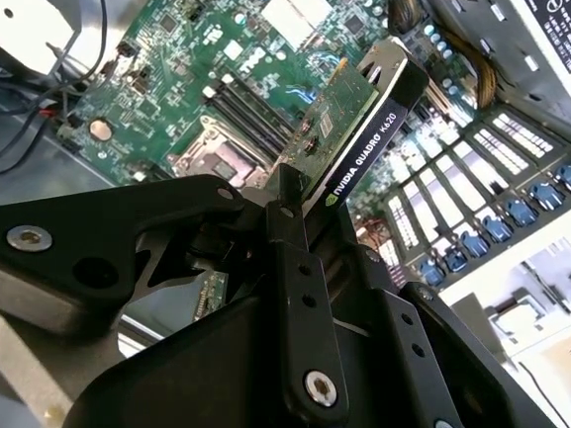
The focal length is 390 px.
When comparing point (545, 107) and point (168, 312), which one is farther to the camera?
point (168, 312)

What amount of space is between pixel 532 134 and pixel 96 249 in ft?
1.109

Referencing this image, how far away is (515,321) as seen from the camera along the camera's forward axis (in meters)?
0.513

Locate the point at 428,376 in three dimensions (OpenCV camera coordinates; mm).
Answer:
(27, 31, 74)

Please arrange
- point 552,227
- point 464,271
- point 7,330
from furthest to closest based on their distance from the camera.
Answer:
point 464,271
point 552,227
point 7,330

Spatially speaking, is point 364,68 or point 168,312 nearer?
point 364,68

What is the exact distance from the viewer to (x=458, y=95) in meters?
0.354

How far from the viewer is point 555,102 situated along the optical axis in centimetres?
24.6

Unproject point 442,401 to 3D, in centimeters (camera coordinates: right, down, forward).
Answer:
(2.8, 3.4, 7.0)

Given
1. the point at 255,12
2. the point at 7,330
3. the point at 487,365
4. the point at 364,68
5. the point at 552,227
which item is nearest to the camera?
the point at 7,330

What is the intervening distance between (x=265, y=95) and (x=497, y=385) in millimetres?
321

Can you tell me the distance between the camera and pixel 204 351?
6.9cm

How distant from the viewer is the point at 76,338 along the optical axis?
0.219 ft

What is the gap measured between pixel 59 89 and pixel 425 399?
409 mm

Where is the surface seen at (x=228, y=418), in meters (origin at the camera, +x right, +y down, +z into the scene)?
(-0.009, 0.032, 0.061)

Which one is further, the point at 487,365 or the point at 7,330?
the point at 487,365

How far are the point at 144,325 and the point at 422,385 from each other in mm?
288

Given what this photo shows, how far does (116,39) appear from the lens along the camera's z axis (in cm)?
34.4

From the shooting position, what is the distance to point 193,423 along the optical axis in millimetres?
58

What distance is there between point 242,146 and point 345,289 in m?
0.294

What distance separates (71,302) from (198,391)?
25mm

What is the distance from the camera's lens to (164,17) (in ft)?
1.076

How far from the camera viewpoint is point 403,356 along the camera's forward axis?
7.7cm
